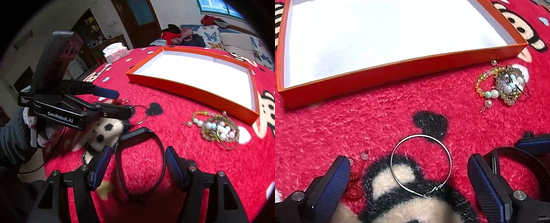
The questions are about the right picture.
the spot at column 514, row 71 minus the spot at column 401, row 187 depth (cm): 8
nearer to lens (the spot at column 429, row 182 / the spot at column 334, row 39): spot at column 429, row 182
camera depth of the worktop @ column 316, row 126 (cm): 15
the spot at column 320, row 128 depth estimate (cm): 15
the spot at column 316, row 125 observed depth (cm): 15
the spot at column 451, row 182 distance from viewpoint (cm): 14
